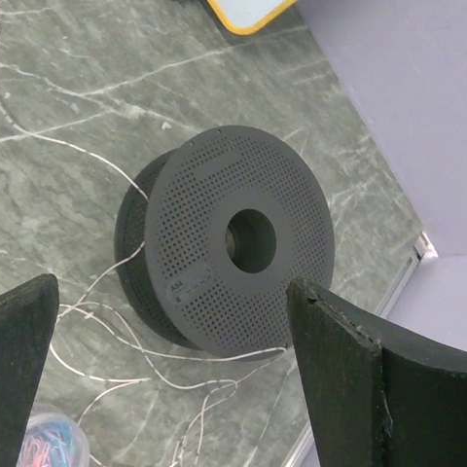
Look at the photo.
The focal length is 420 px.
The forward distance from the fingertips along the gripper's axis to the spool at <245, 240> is 17 cm.
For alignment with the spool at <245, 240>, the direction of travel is right.
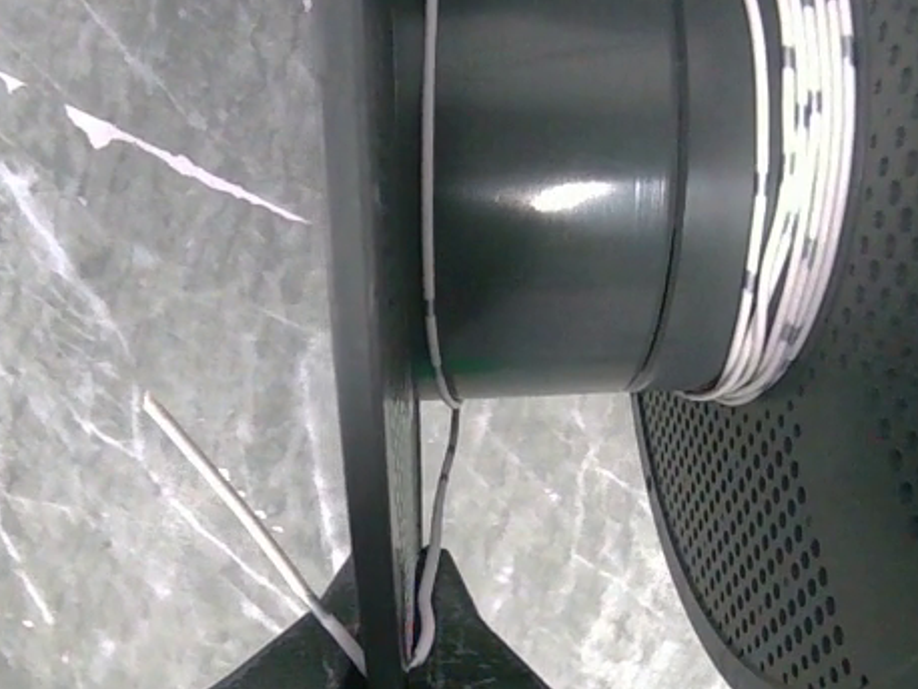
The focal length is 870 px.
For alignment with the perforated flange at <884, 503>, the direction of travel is right.
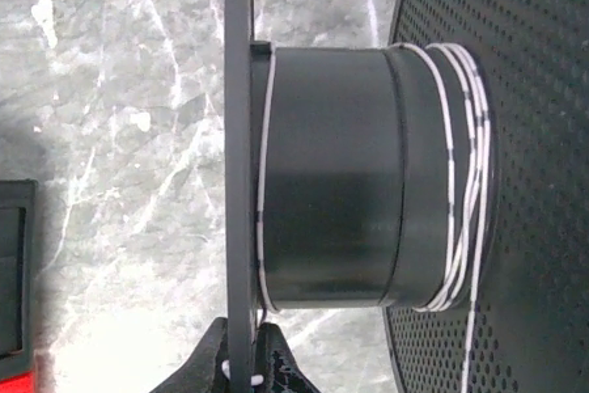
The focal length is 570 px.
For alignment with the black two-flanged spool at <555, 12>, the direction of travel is right.
